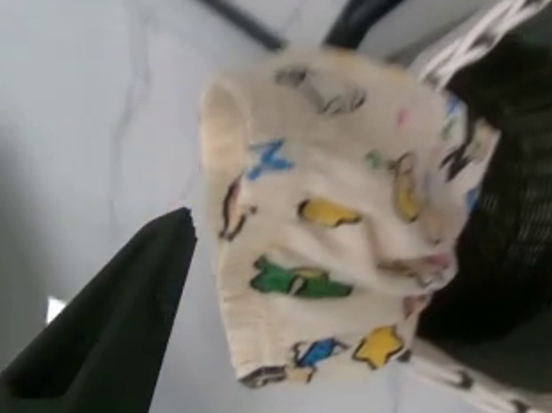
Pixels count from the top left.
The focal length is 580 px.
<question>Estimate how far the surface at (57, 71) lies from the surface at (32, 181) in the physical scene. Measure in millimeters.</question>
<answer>114mm</answer>
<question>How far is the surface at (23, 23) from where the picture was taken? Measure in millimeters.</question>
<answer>610mm</answer>
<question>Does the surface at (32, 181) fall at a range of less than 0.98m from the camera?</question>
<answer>Yep</answer>
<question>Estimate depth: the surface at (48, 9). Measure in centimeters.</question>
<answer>61.6cm</answer>
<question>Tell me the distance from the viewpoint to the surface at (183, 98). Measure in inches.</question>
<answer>25.8in</answer>
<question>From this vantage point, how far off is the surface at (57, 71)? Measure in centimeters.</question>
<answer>61.9cm</answer>
